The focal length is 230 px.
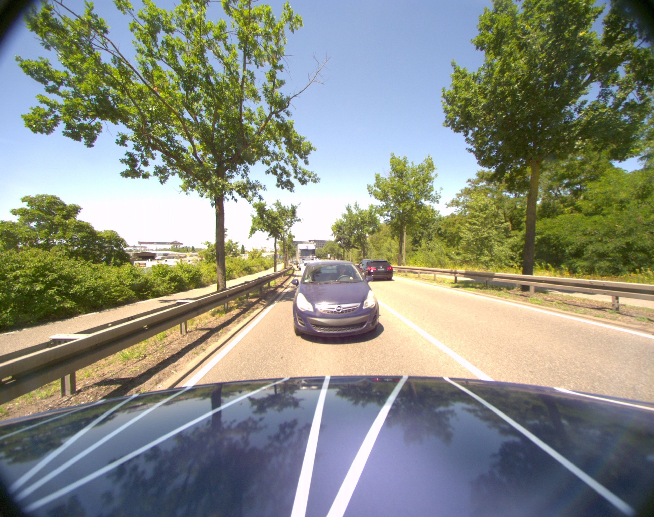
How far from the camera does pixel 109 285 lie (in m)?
6.79

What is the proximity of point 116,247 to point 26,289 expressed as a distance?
1020 cm

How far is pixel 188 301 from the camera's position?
8.82 m

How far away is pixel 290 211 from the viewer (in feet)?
102

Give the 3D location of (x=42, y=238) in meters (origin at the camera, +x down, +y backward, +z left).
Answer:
(-0.99, -10.10, 12.60)

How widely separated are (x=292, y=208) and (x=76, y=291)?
2549cm

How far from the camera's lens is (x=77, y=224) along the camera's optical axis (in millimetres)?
10875

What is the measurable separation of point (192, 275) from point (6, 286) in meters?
6.24

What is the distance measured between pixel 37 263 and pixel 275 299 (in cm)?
643

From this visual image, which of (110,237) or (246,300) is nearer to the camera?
(246,300)

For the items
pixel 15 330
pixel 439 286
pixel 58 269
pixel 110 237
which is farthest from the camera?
pixel 110 237

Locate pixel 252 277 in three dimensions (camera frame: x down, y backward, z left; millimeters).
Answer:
(1439, -20221, 6690)

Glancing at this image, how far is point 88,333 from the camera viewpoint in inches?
196

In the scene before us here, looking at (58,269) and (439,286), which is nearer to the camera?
(58,269)

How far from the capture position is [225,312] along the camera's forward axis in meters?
6.30

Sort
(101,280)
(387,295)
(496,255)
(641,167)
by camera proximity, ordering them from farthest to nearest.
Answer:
(496,255), (641,167), (387,295), (101,280)

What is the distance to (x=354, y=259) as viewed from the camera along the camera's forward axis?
199 ft

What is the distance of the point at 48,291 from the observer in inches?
218

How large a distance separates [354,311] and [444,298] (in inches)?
234

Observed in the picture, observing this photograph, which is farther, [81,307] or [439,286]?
[439,286]

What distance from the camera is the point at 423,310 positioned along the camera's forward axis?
6.85 meters

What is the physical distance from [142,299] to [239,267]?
11915mm

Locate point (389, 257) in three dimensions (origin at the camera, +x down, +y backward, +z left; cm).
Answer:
(-67, -4097, -1098)
